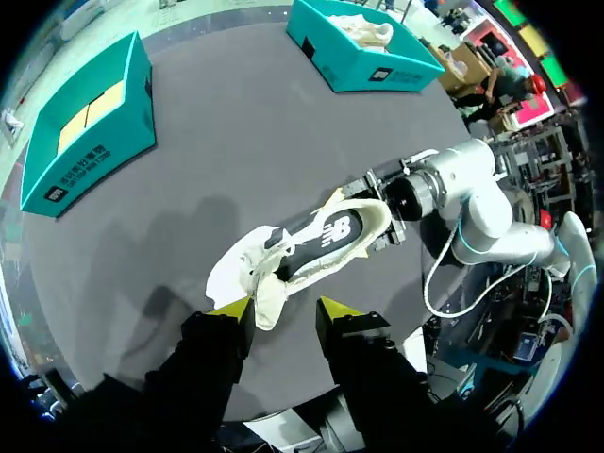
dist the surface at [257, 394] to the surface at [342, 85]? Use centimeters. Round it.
68
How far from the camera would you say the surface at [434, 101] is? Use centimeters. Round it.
48
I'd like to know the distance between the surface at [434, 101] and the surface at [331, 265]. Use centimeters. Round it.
71
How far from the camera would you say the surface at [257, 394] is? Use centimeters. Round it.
29
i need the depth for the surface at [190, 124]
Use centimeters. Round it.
31
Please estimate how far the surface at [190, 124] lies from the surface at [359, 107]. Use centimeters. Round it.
37
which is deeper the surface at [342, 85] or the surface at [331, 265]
surface at [342, 85]
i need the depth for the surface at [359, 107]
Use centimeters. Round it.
39
